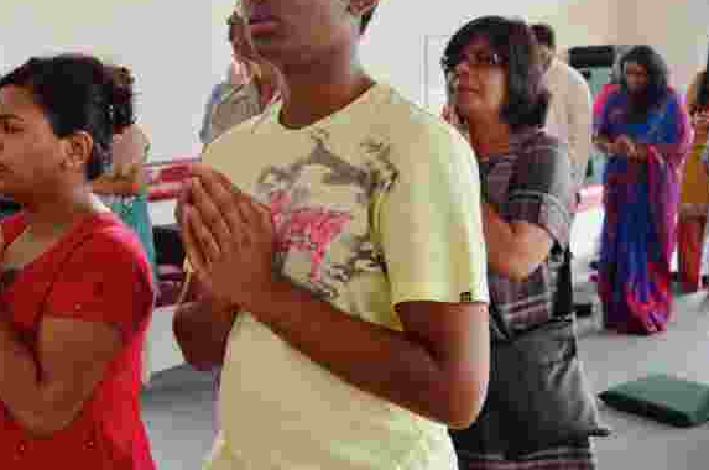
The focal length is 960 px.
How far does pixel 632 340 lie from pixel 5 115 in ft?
14.7

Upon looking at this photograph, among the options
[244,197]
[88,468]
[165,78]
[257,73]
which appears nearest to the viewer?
[244,197]

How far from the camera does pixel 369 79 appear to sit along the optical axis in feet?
3.77

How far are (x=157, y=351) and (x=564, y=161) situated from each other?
3370 millimetres

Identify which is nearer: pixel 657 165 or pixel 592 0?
pixel 657 165

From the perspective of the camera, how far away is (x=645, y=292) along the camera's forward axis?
5.55 m

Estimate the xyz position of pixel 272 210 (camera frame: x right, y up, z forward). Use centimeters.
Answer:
(-9, 3, 111)

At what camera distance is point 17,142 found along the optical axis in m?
1.51

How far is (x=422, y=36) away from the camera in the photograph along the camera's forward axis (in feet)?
22.1

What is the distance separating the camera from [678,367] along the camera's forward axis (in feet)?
16.1

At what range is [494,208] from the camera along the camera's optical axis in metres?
1.88

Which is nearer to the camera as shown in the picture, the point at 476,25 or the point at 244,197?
the point at 244,197

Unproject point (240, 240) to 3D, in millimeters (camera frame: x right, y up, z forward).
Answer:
(-123, -6, 1032)

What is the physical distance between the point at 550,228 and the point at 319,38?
2.80 feet

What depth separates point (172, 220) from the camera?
5025 millimetres

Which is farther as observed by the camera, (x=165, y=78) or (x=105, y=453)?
(x=165, y=78)

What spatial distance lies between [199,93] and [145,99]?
0.37 metres

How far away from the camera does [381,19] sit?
6341 mm

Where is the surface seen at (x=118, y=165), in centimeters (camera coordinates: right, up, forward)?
(-91, 27, 364)

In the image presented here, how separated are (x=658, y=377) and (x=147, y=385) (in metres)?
2.38

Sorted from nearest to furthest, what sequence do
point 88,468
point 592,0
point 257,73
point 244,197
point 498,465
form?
point 244,197, point 88,468, point 498,465, point 257,73, point 592,0

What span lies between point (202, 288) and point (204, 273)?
13cm

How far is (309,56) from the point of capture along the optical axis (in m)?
1.10
